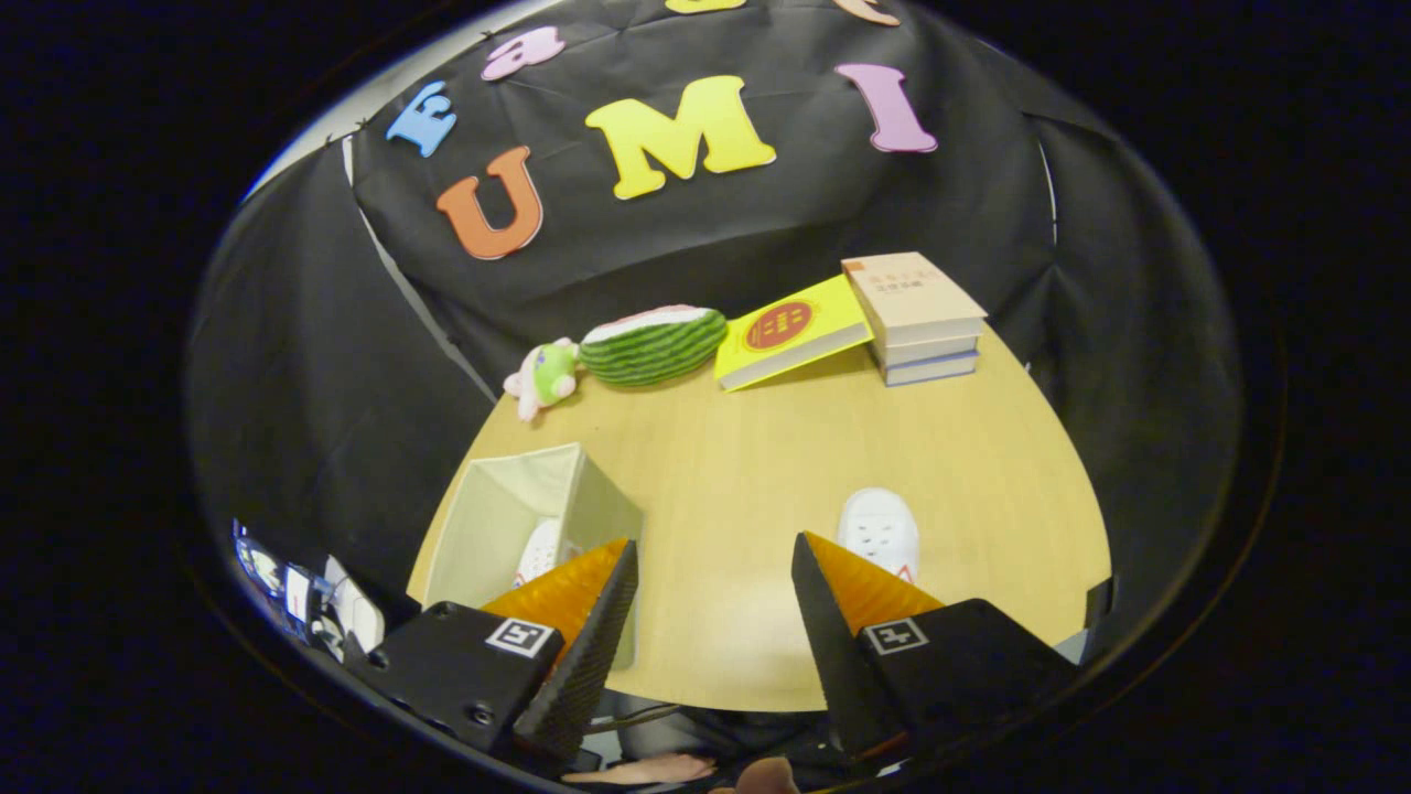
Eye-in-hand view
**to bring the watermelon-shaped cushion @ <658, 343> to the storage box @ <546, 483>, closer to camera or farther from camera?**
closer

**Is the storage box @ <546, 483> on the right-hand or left-hand side of the yellow book in this picture?**
left

**In the picture, would the small plush toy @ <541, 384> be moved right or left to get to the yellow book?**
right

